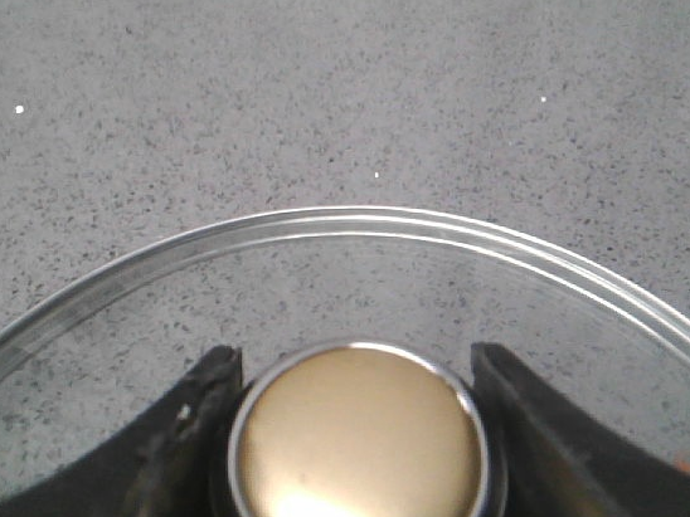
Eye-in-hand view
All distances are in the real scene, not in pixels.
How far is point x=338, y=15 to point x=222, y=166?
17.1 cm
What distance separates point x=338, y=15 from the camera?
39.2 cm
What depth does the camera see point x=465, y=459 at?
9.9 cm
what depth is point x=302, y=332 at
20.7 cm
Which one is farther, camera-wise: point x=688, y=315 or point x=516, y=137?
point x=516, y=137
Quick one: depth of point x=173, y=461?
7.6 cm
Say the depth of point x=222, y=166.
27.4 cm
